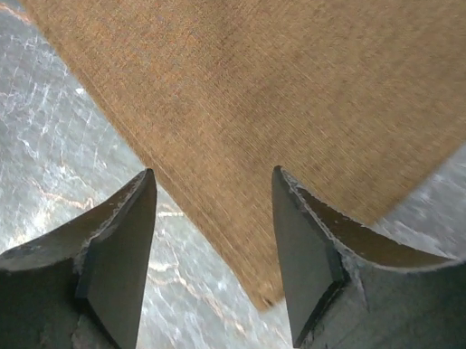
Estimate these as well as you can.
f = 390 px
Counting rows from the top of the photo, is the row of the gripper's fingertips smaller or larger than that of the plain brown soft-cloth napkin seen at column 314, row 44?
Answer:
larger
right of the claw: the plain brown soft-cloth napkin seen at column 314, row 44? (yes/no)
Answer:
yes
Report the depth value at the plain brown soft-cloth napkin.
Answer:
~8.4 inches
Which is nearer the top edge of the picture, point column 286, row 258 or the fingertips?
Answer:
the fingertips
